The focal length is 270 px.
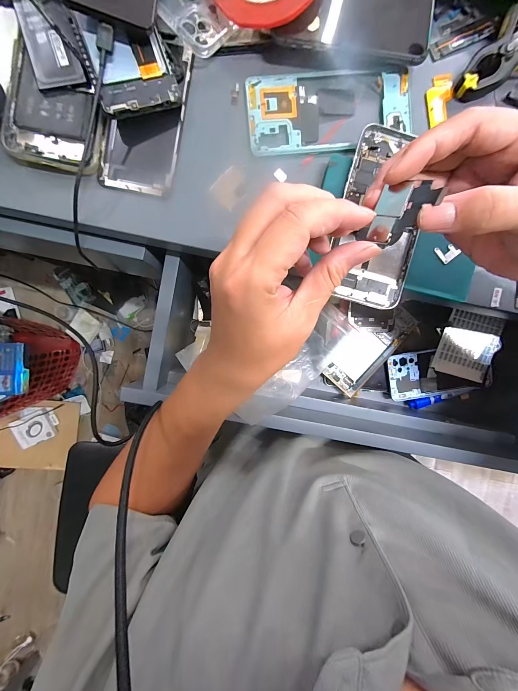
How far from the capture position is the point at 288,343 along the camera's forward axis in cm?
17.8

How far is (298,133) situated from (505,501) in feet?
4.741

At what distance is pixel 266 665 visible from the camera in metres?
0.143

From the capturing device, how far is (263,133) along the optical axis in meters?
0.267

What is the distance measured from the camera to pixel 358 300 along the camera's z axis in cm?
26.1

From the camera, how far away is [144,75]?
24.5cm

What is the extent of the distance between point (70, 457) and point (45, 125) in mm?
391

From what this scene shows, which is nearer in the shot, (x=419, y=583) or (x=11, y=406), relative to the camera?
(x=419, y=583)

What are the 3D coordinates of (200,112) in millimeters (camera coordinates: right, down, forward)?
(-58, -231, 266)

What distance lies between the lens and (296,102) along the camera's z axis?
265 mm

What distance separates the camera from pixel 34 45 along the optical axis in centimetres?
24.3

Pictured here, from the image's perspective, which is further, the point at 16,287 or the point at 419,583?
the point at 16,287

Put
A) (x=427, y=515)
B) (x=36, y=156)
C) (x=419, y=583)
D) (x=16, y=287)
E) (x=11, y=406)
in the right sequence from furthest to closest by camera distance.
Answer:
(x=16, y=287)
(x=11, y=406)
(x=36, y=156)
(x=427, y=515)
(x=419, y=583)

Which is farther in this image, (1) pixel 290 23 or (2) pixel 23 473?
(2) pixel 23 473

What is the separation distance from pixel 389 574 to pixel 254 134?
0.377m

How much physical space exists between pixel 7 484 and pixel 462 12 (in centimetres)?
158.7

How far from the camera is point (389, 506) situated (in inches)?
8.84

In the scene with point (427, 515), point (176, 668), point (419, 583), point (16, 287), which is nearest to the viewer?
point (176, 668)

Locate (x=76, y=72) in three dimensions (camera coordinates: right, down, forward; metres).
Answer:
(-0.168, -0.251, 0.247)

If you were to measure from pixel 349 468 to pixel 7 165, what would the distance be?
0.466 meters

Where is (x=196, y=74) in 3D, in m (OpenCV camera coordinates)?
(-0.062, -0.267, 0.266)

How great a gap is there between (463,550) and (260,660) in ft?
0.535

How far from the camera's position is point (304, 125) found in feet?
0.880
